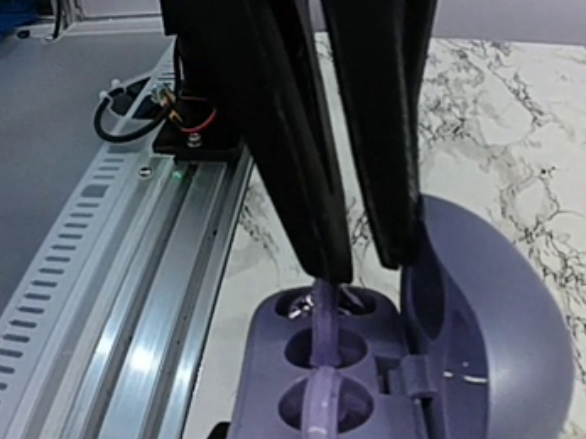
What is the depth value of the point at (389, 284)? [centimeters] A rough figure will do. 33 centimetres
What is the depth value of the point at (368, 95)? [centimeters] A rough figure will do. 8 centimetres
What is the depth value of the point at (360, 48)? [centimeters] A rough figure will do. 8 centimetres
What is the depth value of the point at (500, 81)? [centimeters] A rough figure will do. 52 centimetres
What is the depth value of the point at (390, 205)? [centimeters] A rough figure will do. 8 centimetres
What is the depth value of the point at (213, 419)? [centimeters] A rough figure will do. 27 centimetres
